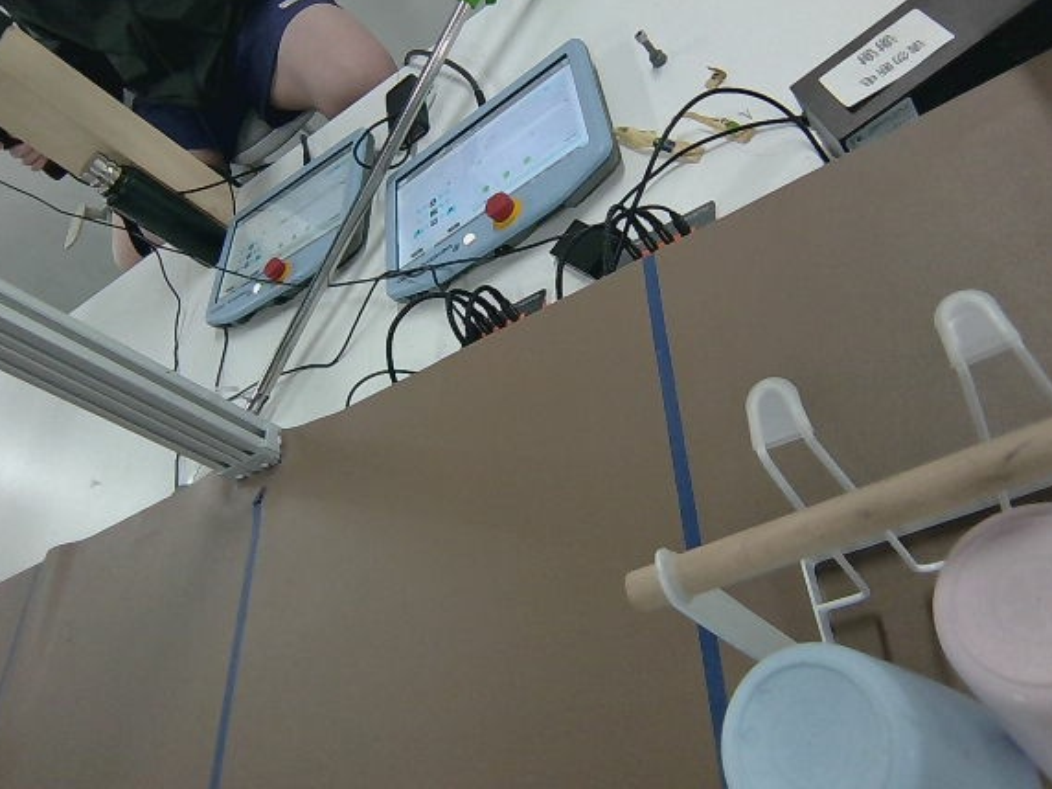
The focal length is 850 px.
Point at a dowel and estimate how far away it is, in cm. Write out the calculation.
Position in the image: (1017, 458)
Endpoints: (887, 479), (903, 524)
Apparent size = √((903 − 887)² + (524 − 479)²) = 48 px
Real size ≈ 1.3 cm
Distance from the camera = focal length × real size ÷ apparent size = 850 × 1.3 ÷ 48 = 23.0 cm
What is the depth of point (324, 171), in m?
1.180
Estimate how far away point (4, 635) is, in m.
0.930
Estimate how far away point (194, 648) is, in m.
0.704
